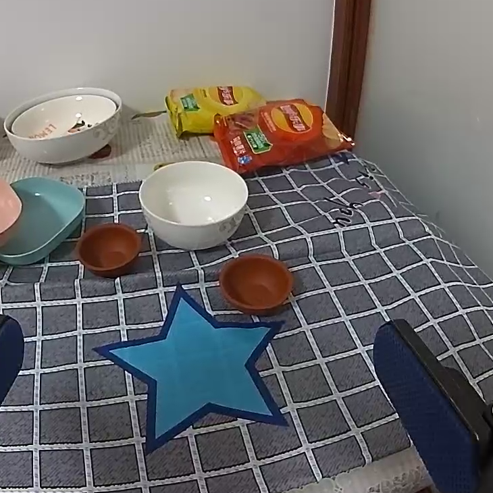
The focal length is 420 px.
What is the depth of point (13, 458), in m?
0.269
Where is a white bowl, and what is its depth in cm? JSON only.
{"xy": [191, 202], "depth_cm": 51.3}
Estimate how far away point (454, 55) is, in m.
0.505
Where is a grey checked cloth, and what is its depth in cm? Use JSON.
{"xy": [60, 452], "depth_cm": 27.9}
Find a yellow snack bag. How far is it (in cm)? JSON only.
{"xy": [191, 108], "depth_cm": 66.7}
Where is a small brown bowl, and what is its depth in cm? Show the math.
Pixel: (255, 282)
Edges: (223, 267), (286, 299)
Span in pixels = √((286 - 223)² + (299 - 267)²) = 71 px
Physical span ≈ 7.0 cm
Distance = focal length × physical span / span in pixels = 420 × 7.0 / 71 = 41.4 cm
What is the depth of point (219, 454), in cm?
28.2
